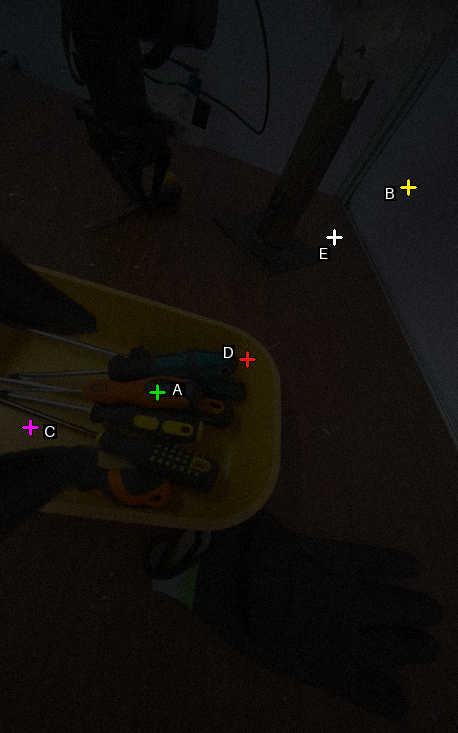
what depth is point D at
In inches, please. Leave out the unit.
9.8
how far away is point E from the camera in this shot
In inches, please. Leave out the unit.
22.7
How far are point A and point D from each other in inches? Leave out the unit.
3.5
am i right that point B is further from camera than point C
yes
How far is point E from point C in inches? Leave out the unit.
25.0
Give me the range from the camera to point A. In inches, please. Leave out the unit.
7.8
